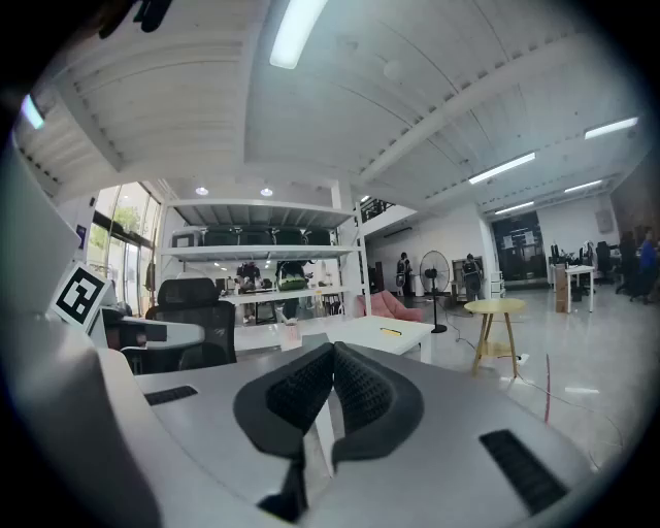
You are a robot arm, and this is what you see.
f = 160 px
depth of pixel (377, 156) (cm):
228
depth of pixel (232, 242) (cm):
139
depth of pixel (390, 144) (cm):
202
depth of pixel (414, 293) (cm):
553
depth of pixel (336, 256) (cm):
236
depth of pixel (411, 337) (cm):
81
